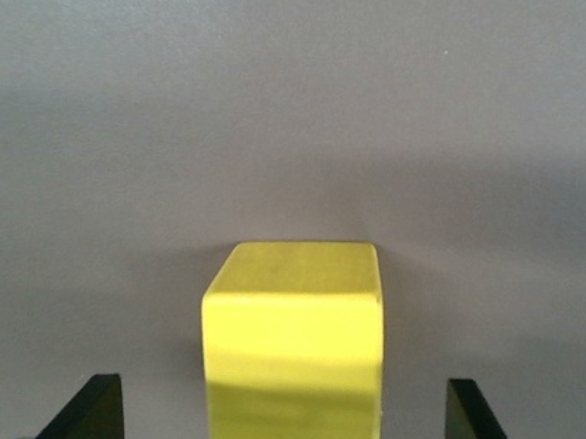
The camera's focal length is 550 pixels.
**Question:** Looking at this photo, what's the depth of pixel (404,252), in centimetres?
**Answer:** 19.6 centimeters

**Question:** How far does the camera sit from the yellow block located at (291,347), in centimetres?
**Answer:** 15.5 centimeters

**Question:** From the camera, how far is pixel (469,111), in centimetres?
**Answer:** 18.1 centimeters

